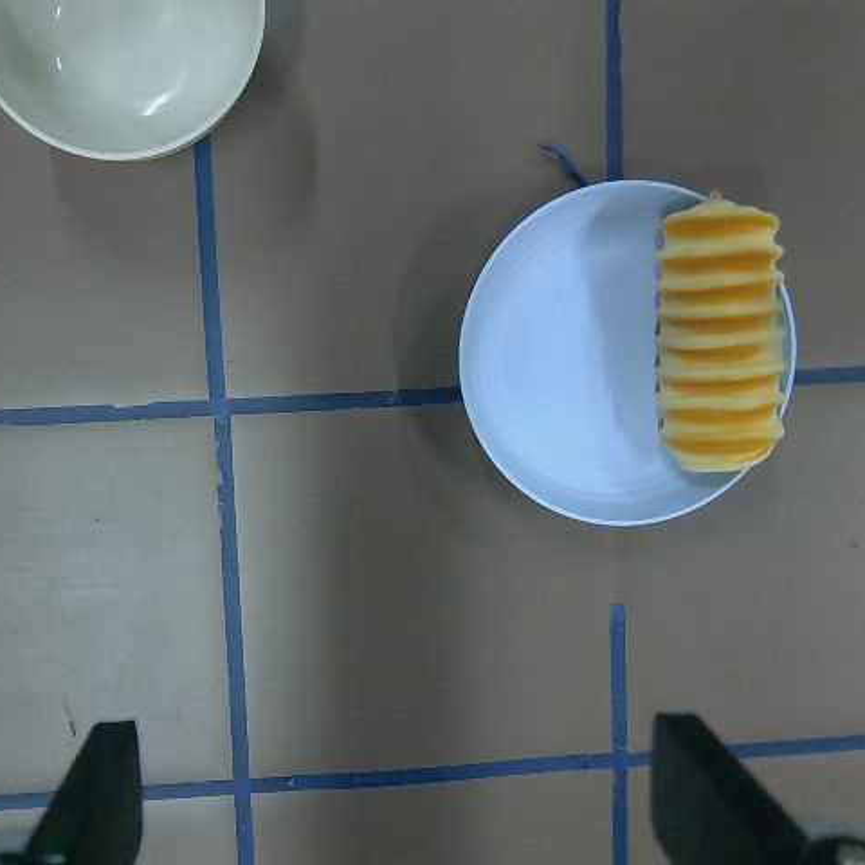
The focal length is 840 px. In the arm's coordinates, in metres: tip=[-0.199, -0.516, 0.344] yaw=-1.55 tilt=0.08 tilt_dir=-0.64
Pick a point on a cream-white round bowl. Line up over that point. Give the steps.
Cream-white round bowl: at (110, 80)
Spot straight below the gripper: (322, 501)
Error right in the picture ≈ -0.116 m
Error up in the picture ≈ 0.248 m
Picture right, in the arm's axes = (cos(yaw), sin(yaw)) = (cos(-1.55), sin(-1.55)) = (0.021, -1.000)
Picture up, in the arm's axes = (-sin(yaw), cos(yaw)) = (1.000, 0.021)
Move = error right * picture right + error up * picture up = -0.116 * (0.021, -1.000) + 0.248 * (1.000, 0.021) = (0.246, 0.121) m
Goal = tip + move = (-0.199, -0.516) + (0.246, 0.121) = (0.047, -0.395) m
Length of the move = sqrt(0.246^2 + 0.121^2) = 0.274 m
Lined up already (within 0.02 m)? 0.274 >= 0.02, so no
